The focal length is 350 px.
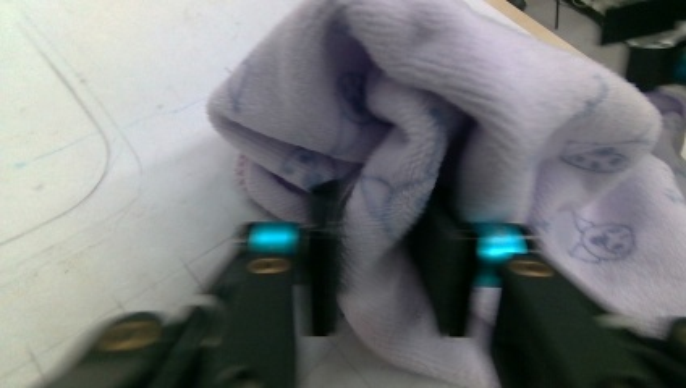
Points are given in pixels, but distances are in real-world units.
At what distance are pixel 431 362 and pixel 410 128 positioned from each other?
60 mm

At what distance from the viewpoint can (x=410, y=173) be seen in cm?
7.5

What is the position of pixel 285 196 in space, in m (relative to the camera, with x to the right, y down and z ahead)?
(-0.016, 0.001, 0.099)

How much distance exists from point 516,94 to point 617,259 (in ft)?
0.249

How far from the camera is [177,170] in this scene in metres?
0.126

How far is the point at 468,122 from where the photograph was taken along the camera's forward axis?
7.3 centimetres

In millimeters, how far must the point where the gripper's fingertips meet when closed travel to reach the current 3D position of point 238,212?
46

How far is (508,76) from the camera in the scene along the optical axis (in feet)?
0.219

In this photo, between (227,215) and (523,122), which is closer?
(523,122)

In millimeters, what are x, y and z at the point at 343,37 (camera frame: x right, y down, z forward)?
(0, -33, 74)

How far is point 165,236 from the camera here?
0.111 metres

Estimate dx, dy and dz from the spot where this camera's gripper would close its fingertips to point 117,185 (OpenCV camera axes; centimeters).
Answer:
(-8.5, -1.0, 0.2)

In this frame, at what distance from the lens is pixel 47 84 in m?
0.130

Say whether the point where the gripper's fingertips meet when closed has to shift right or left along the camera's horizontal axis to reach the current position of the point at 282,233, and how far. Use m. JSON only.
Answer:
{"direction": "left", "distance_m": 0.023}

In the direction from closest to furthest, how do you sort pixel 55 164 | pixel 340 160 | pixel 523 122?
pixel 523 122
pixel 340 160
pixel 55 164

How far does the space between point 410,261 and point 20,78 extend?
0.153 m

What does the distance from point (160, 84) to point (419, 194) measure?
0.125 m

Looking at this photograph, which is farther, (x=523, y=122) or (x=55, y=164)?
(x=55, y=164)

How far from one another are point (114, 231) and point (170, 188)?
0.022 meters

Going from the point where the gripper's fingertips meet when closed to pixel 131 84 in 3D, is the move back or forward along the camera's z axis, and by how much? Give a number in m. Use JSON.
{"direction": "forward", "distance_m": 0.028}

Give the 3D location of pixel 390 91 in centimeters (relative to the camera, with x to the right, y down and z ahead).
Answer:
(1.0, -2.2, 7.5)

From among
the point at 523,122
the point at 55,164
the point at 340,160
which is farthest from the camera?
the point at 55,164

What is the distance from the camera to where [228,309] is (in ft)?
0.185

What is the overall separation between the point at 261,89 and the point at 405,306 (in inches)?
2.49

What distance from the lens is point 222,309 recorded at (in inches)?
2.23

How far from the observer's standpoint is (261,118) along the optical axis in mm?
85

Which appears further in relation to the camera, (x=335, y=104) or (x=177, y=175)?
(x=177, y=175)
